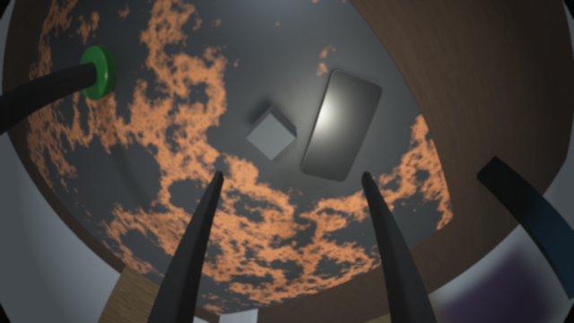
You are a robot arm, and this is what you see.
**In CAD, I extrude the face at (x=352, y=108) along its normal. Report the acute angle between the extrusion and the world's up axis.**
approximately 0 deg

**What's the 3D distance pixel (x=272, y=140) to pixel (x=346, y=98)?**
approximately 10.1 centimeters

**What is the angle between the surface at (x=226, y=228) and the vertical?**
approximately 90 deg

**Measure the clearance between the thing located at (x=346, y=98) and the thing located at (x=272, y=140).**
approximately 2.0 centimeters

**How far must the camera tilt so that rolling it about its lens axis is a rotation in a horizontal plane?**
approximately 29 deg

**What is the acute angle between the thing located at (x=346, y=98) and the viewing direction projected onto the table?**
approximately 13 deg

